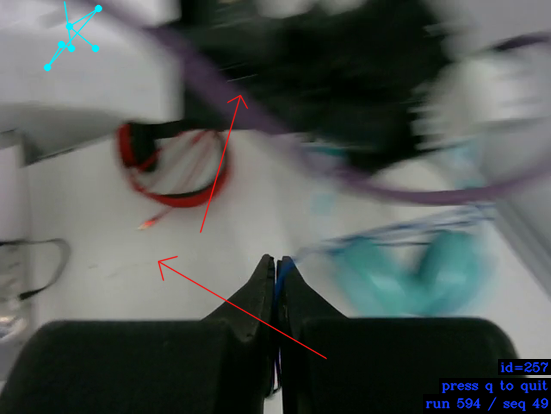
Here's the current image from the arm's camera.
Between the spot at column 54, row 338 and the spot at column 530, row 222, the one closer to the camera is the spot at column 54, row 338.
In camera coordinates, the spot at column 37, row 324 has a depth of 18.6 inches.
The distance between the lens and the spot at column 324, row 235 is 20.9 inches.
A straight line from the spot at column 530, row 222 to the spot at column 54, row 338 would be 26.8 inches long.
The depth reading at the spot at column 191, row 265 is 20.1 inches.
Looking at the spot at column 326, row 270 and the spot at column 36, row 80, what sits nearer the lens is the spot at column 36, row 80.
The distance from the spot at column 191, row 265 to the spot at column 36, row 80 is 15.2 inches.
